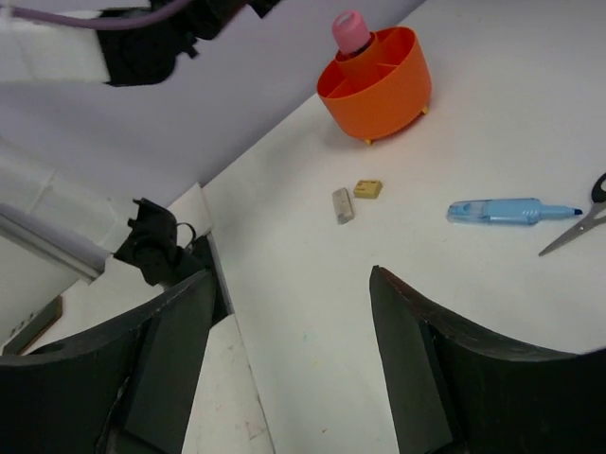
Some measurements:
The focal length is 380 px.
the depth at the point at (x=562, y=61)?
0.441 meters

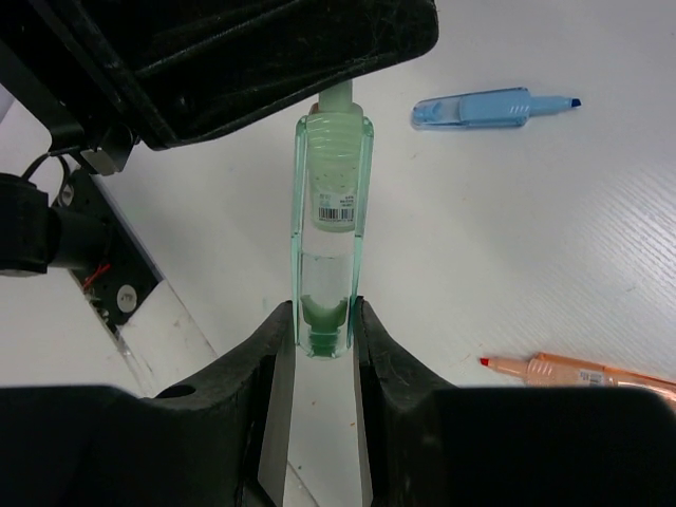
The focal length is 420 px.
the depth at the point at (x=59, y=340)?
0.506 meters

